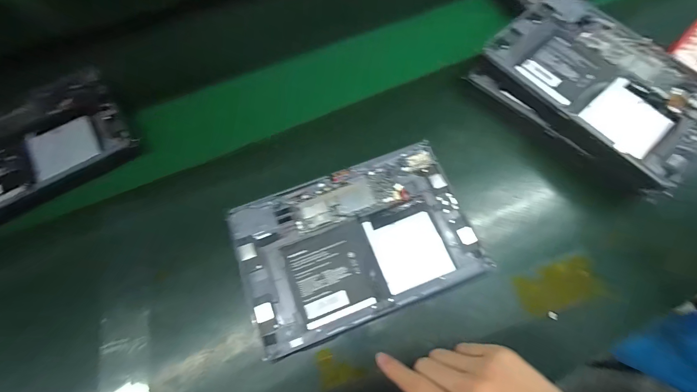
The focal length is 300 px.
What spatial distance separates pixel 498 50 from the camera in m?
0.387

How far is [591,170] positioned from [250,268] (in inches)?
15.99

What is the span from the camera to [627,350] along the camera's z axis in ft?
2.184

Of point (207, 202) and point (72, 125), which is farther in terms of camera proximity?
point (72, 125)

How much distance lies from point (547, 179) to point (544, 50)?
0.532 ft

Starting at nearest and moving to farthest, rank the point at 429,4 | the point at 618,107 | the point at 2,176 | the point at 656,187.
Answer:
the point at 656,187 < the point at 618,107 < the point at 2,176 < the point at 429,4

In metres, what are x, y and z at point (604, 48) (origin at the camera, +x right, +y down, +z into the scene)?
(0.324, -0.187, 0.385)

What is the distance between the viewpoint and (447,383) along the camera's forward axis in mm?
244

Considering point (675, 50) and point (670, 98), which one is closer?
point (670, 98)

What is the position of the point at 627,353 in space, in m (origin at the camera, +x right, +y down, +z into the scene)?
(0.612, 0.346, 0.667)

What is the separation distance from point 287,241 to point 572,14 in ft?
1.556

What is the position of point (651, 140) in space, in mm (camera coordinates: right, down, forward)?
(337, -62, 339)

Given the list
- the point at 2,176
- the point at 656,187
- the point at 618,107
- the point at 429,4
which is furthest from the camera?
the point at 429,4

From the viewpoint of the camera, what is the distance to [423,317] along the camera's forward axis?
1.064ft

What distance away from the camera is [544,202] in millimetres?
382

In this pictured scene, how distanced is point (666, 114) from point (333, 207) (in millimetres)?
398

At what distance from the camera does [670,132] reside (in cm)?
34.3

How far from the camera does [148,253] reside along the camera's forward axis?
36.8cm

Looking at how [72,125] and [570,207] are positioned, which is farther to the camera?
[72,125]

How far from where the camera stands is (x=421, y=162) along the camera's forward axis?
0.375 metres

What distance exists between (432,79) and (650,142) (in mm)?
256

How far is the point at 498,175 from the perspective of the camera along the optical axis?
40.4 cm
